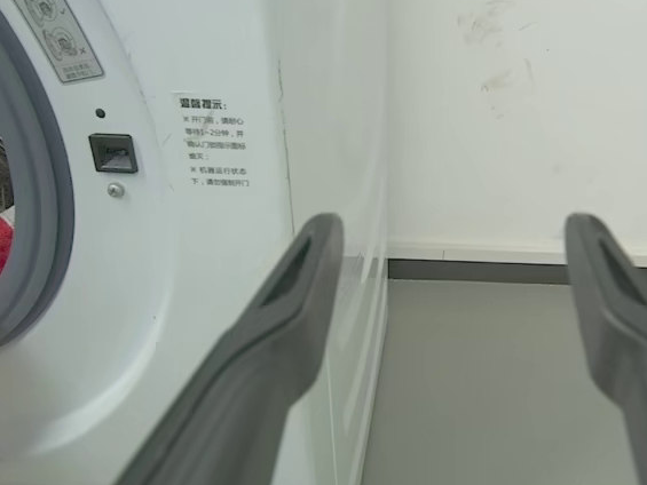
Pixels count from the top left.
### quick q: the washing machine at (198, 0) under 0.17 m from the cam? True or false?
False.

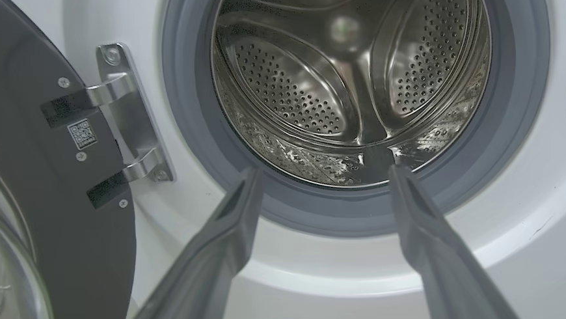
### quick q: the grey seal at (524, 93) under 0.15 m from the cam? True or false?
False.

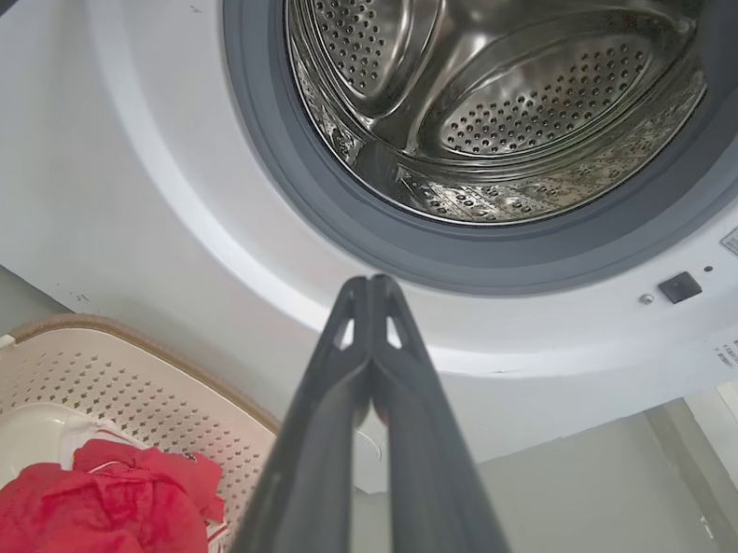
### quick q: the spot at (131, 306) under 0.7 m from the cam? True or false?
True.

